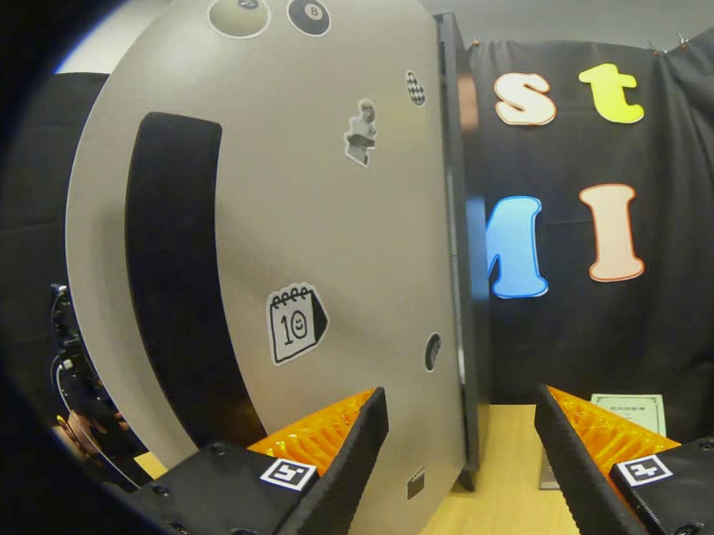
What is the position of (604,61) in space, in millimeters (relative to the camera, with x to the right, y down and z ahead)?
(718, -793, 560)

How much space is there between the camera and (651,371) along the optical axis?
0.52 m

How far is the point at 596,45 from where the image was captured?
0.56 metres

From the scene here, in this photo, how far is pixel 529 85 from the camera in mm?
687

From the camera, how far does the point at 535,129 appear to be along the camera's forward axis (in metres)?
0.69

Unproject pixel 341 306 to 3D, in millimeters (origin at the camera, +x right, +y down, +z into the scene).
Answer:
(-10, 28, 198)

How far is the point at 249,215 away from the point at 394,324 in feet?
0.49

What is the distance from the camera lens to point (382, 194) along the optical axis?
23.1 centimetres

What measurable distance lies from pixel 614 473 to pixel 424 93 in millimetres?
362

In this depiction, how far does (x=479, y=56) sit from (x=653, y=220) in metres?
0.82

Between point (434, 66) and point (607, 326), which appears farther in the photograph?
point (607, 326)

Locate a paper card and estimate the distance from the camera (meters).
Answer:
(629,410), 0.372 meters

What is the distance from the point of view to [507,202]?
2.355 feet

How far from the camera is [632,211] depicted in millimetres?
562

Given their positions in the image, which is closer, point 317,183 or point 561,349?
point 317,183

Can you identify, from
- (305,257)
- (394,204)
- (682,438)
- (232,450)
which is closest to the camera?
(232,450)

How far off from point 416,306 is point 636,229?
728 millimetres

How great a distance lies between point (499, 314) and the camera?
740mm
